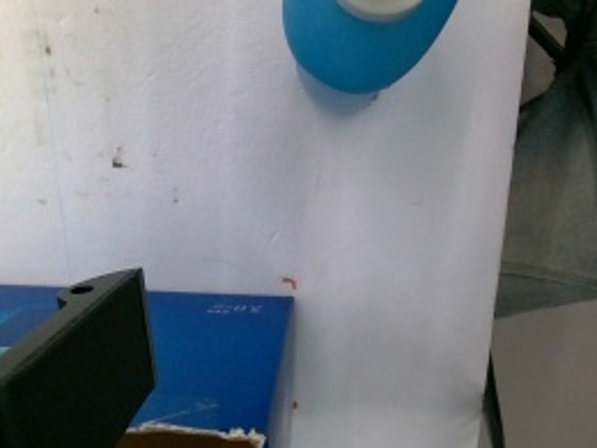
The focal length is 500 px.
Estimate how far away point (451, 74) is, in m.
0.315
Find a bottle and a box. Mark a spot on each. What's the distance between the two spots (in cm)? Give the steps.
Bottle: pixel (370, 40), depth ≈ 14.9 cm
Box: pixel (203, 345), depth ≈ 26.7 cm
Offset in the image plane ≈ 13.6 cm
Depth offset = 26.7 - 14.9 = 11.8 cm
Distance = sqrt(offset in the image plane^2 + depth offset^2) = sqrt(13.6^2 + 11.8^2) = 18.0 cm
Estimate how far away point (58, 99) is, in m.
0.312
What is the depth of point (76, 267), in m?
0.342
